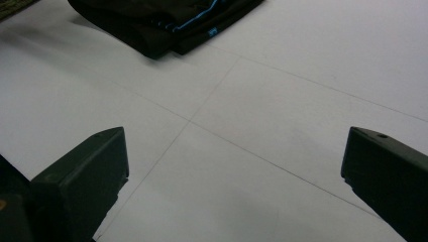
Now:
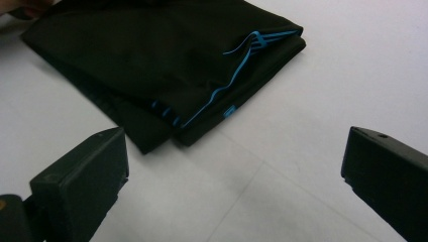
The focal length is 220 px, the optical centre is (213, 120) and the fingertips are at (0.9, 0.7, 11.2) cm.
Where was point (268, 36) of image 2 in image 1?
out of view
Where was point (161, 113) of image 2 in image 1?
[157, 23]
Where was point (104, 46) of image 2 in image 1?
out of view
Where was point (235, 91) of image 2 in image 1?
[216, 16]
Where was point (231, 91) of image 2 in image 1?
[213, 16]
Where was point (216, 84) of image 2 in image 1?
[201, 7]
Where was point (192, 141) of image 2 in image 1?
[185, 51]
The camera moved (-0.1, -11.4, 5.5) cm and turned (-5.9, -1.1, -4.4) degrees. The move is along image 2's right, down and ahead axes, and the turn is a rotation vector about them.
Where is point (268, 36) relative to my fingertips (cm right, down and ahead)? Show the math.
Match in image 1: out of view, so can't triangulate
Depth: about 17.9 cm
Right of the camera = (x - centre x) * depth / focal length = (268 - 213) * 17.9 / 220 = 4.5 cm
Down from the camera = (y - centre y) * depth / focal length = (36 - 120) * 17.9 / 220 = -6.8 cm
Offset = (right, down, depth) - fingertips = (4.5, -6.8, 17.9) - (0.9, 0.7, 11.2) = (3.6, -7.5, 6.7) cm
Would the fingertips close on that exact spot? no
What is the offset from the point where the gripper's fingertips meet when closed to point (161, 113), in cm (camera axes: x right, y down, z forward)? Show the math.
Match in image 1: (157, 23)
Lens distortion: small
Without the rotation = (157, 23) rotated by (5.9, 1.1, 4.4) degrees = (167, -9)
Parallax in y = -9 - 113 = -122 px
Pixels from centre = -9 - 120 = -129 px
Depth = (focal length * move down - pixels from centre * move ahead) / parallax = (220 * (-11.4) - (-129) * 5.5) / (-122) = (-2508 - (-709.5)) / (-122) = -1798.5 / (-122) = 14.7 cm
Right of the camera = (x - centre x) * depth / focal length = (161 - 213) * 14.7 / 220 = -3.5 cm
Down from the camera = (y - centre y) * depth / focal length = (113 - 120) * 14.7 / 220 = -0.5 cm
Offset = (right, down, depth) - fingertips = (-3.5, -0.5, 14.7) - (0.9, 0.7, 11.2) = (-4.4, -1.2, 3.5) cm
Would the fingertips close on that exact spot? no
